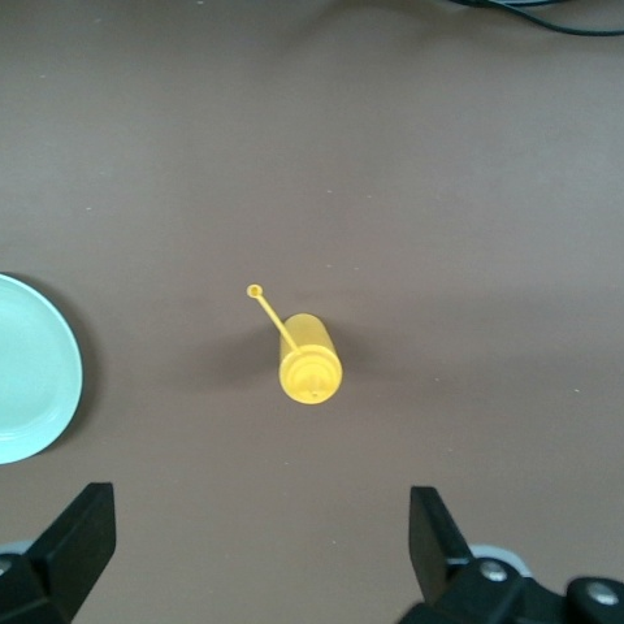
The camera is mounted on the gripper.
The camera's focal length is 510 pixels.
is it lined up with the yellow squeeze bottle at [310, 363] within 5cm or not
Yes
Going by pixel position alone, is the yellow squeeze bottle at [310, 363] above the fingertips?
Yes
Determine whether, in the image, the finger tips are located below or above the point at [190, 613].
Above
